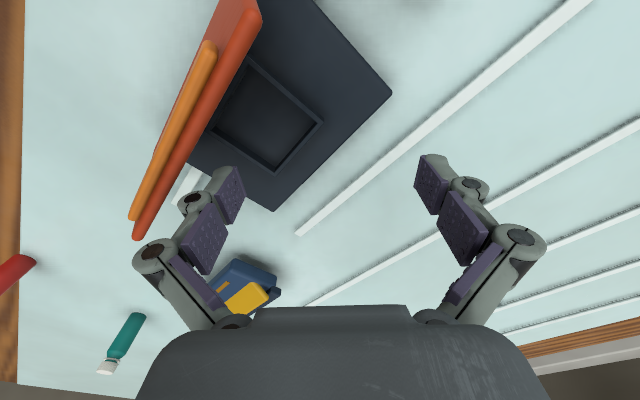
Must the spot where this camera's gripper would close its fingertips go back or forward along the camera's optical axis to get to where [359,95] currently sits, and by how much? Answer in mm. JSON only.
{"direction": "forward", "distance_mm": 26}

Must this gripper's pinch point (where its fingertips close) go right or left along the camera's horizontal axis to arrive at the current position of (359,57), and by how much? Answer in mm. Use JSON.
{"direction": "right", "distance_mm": 22}

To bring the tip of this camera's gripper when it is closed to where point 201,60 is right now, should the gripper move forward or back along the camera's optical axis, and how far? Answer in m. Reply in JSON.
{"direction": "back", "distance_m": 0.068}

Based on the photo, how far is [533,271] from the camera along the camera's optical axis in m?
0.335

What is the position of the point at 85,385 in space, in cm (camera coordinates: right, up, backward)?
(-84.1, -66.5, -81.1)

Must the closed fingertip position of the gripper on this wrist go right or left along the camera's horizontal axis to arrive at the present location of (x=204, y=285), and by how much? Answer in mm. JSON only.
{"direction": "left", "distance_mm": 42}

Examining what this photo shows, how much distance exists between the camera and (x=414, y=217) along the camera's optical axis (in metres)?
0.265

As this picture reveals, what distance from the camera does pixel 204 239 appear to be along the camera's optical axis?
0.099 meters

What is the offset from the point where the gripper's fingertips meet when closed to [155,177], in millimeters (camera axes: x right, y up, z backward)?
(-78, -5, 38)

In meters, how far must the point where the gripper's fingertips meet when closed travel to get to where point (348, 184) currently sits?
0.099

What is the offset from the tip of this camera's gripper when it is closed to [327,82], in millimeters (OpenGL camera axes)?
(1, 68, -21)

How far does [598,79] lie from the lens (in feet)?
0.562

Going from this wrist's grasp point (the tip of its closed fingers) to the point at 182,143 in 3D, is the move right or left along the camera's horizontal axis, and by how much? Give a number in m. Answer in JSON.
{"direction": "left", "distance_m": 0.059}

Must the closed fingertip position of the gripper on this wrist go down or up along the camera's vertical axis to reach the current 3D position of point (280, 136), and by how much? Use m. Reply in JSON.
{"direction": "up", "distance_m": 0.037}

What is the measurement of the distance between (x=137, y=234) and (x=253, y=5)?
12.6cm

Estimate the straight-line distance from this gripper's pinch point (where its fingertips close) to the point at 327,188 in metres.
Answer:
0.100

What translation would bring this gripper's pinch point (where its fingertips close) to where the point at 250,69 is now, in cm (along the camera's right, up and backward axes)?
(-5.2, 7.4, -1.6)

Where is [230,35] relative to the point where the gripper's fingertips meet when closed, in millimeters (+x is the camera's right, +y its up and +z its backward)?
(-32, 36, 70)

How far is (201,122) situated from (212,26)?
59 millimetres
